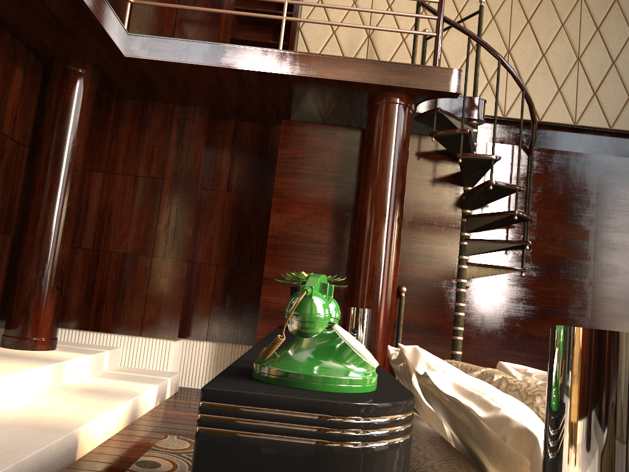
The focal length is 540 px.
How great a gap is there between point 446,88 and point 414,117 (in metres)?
0.44

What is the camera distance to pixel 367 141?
3682 mm

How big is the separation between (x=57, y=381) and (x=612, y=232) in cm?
379

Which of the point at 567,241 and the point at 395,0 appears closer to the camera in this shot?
the point at 567,241

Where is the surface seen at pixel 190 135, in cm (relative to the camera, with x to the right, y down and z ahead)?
(-98, -79, 430)

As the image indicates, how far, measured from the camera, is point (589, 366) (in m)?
0.42

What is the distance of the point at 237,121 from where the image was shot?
15.0 ft

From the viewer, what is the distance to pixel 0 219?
3.47 meters

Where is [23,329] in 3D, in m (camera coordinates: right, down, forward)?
(-1.82, 0.59, 3.41)

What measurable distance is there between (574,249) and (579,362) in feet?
12.6

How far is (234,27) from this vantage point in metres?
4.53

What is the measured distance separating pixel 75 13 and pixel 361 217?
2061 mm

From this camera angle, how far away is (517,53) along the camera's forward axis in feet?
15.3

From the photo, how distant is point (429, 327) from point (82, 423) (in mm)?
2340

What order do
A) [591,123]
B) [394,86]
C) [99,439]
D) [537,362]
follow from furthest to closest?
[591,123] > [537,362] > [394,86] > [99,439]

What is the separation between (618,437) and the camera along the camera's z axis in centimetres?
40

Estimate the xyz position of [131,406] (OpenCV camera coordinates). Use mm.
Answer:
(-995, 928, 2967)

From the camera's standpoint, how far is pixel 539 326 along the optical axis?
3836 millimetres

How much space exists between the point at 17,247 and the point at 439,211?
9.63 feet

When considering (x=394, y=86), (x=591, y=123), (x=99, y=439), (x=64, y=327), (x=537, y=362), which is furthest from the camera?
(x=591, y=123)

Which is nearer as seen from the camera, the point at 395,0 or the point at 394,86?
the point at 394,86

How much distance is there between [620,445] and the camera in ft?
1.31
